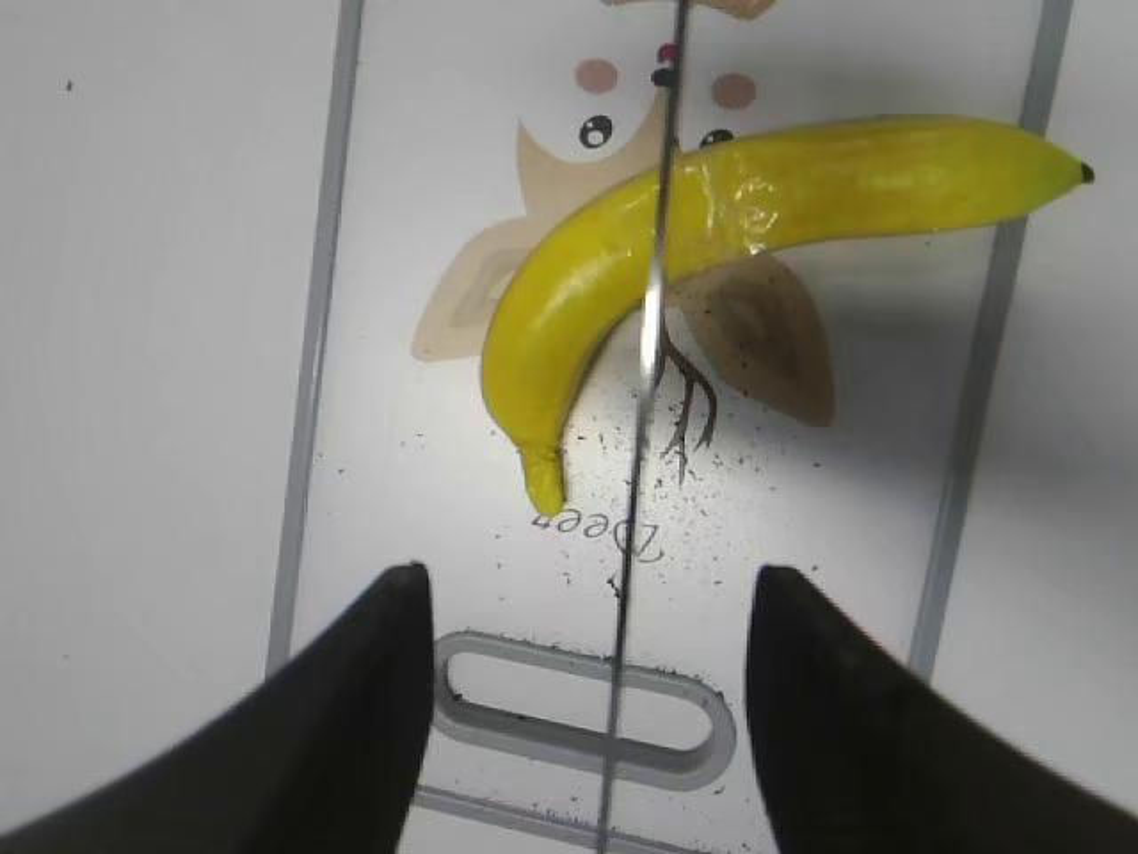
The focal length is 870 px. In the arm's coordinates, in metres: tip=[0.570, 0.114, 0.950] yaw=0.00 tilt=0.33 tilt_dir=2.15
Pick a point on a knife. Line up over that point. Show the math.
Knife: pixel (653, 298)
Going straight down, the gripper lands at: (680, 459)
Gap right in the image: about -0.008 m
Gap up in the image: about 0.052 m
Image right, in the arm's axes = (cos(yaw), sin(yaw)) = (cos(0.00), sin(0.00)) = (1.000, 0.000)
Image up, in the arm's axes = (-sin(yaw), cos(yaw)) = (0.000, 1.000)
Move = gap right * image right + gap up * image up = -0.008 * (1.000, 0.000) + 0.052 * (0.000, 1.000) = (-0.008, 0.052) m
Target = tip + move = (0.570, 0.114) + (-0.008, 0.052) = (0.562, 0.166) m
Length of the move = sqrt((-0.008)^2 + 0.052^2) = 0.053 m
Already lined up (within 0.02 m)? 0.053 >= 0.02, so no
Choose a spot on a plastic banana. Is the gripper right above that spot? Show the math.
Plastic banana: pixel (911, 173)
Going straight down, the gripper lands at: (680, 459)
Gap right in the image: about 0.063 m
Gap up in the image: about 0.084 m
Image right, in the arm's axes = (cos(yaw), sin(yaw)) = (cos(0.00), sin(0.00)) = (1.000, 0.000)
Image up, in the arm's axes = (-sin(yaw), cos(yaw)) = (0.000, 1.000)
Move = gap right * image right + gap up * image up = 0.063 * (1.000, 0.000) + 0.084 * (0.000, 1.000) = (0.063, 0.084) m
Target = tip + move = (0.570, 0.114) + (0.063, 0.084) = (0.633, 0.198) m
Length of the move = sqrt(0.063^2 + 0.084^2) = 0.105 m
Lined up (within 0.02 m)? 0.105 >= 0.02, so no
